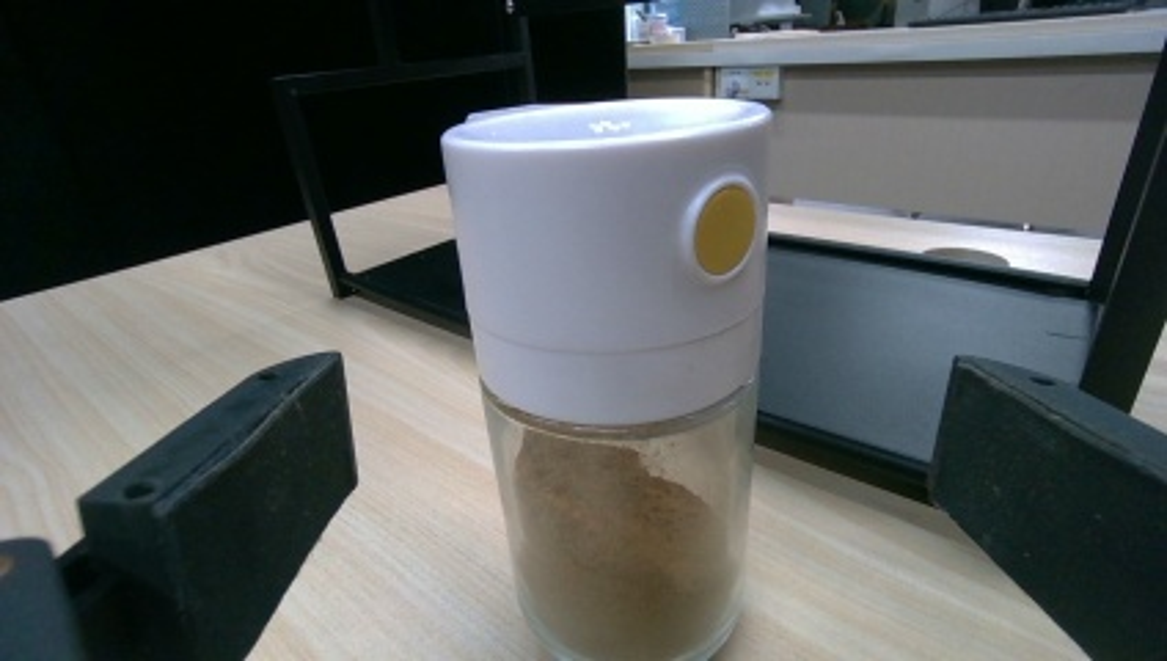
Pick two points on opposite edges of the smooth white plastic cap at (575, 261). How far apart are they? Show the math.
True size ~ 6.0 cm
Endpoints: (461, 261), (763, 261)
Size in pixels = 763 - 461 = 302 px
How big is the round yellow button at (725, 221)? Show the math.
True size ~ 1.6 cm
Endpoints: (715, 274), (733, 185)
Size in pixels = sqrt((733 - 715)**2 + (274 - 185)**2) = 91 px
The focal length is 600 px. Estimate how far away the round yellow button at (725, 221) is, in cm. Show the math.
Depth = focal length * true size / size in pixels = 600 * 1.6 / 91 = 10.5 cm
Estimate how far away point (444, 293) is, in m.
0.392
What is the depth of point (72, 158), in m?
1.074
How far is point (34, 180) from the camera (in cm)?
104.4
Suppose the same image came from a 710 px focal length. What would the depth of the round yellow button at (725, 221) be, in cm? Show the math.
Depth = focal length * true size / size in pixels = 710 * 1.6 / 91 = 12.5 cm
